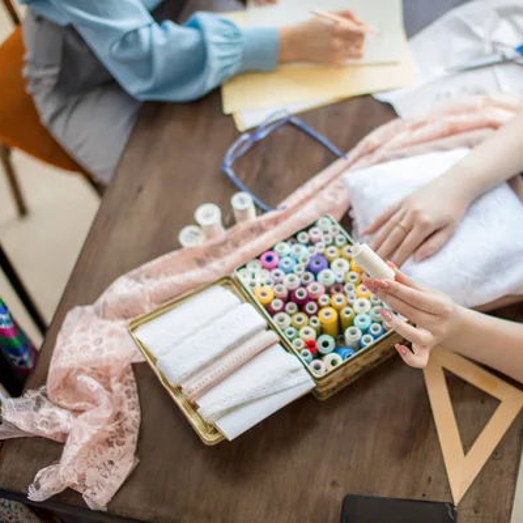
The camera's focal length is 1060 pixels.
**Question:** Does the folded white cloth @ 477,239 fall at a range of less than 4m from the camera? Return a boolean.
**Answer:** True

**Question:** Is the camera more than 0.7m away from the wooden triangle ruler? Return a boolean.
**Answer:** True

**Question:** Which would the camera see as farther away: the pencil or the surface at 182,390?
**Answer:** The pencil.

